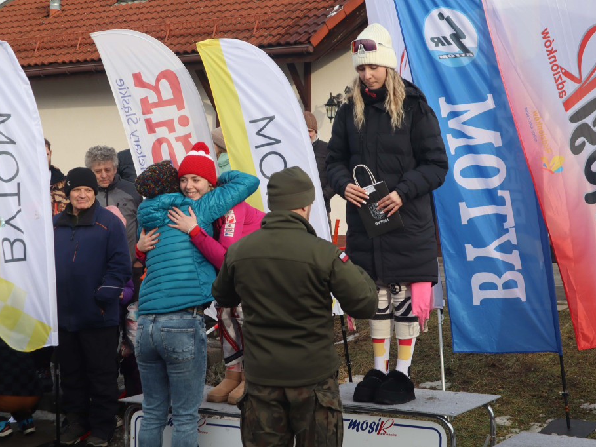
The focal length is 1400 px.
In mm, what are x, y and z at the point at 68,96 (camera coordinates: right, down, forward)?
(-4383, -2423, 26758)

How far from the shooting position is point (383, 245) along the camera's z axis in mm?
7806

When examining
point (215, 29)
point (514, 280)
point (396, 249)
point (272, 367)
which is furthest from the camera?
point (215, 29)

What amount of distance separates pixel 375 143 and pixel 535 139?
139cm

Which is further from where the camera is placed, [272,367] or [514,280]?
[514,280]

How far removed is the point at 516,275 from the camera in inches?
372

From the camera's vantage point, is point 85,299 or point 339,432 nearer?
point 339,432

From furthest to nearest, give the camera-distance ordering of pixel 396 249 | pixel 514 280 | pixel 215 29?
pixel 215 29, pixel 514 280, pixel 396 249

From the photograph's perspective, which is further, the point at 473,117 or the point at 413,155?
the point at 473,117

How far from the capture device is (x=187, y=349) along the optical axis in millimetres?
7621

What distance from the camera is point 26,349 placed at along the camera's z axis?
946 cm

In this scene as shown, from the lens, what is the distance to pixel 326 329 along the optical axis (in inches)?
251

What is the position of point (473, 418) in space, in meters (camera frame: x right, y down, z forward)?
(1.29, 1.43, 10.29)

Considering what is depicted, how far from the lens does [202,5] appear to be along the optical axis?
2587cm

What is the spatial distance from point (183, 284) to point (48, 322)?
207 cm

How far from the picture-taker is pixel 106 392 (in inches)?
409

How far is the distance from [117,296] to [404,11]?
292 centimetres

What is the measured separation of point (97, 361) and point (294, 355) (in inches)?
175

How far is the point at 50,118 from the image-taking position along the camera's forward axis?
88.9 ft

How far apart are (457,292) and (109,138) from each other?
17.3 m

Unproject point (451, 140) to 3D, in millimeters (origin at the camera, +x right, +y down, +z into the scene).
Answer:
(1051, -568, 9580)

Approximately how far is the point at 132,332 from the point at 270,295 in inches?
190

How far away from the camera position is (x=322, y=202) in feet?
34.4
